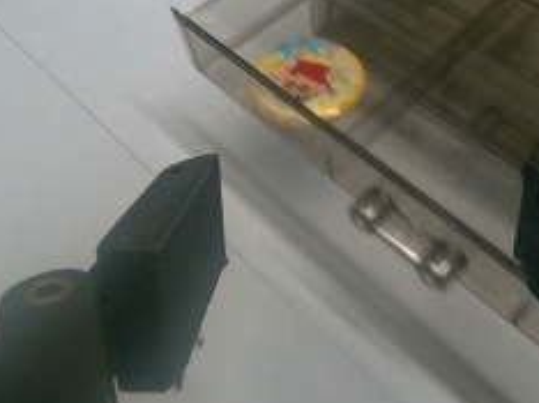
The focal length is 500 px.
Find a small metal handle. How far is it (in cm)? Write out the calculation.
Position in the image: (436, 259)
Endpoints: (359, 198), (453, 275)
Size in the image = sqrt((453 - 359)^2 + (275 - 198)^2) = 122 px
Real size ≈ 3.4 cm
Depth = focal length * real size / size in the image = 500 * 3.4 / 122 = 13.9 cm
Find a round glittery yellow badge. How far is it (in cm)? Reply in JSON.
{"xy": [312, 65], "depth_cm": 19.1}
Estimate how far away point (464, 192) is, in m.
0.204
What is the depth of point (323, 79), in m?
0.187
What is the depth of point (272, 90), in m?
0.159
